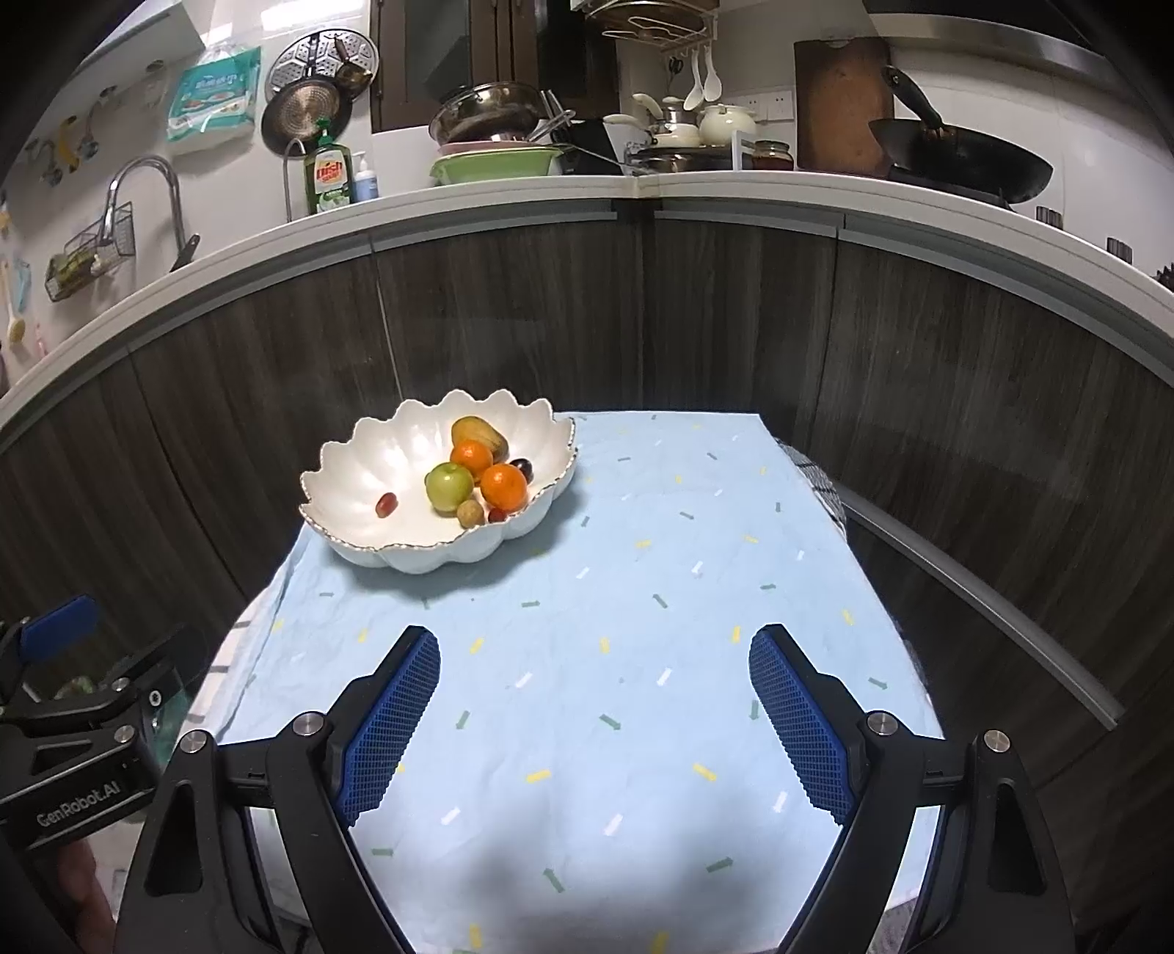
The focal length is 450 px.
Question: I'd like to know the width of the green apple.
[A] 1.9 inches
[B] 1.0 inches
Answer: [A] 1.9 inches

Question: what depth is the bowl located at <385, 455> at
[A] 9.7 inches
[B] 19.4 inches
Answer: [B] 19.4 inches

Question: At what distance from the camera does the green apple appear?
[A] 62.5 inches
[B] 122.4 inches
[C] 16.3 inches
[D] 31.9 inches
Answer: [C] 16.3 inches

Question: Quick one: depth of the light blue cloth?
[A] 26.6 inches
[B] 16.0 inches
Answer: [B] 16.0 inches

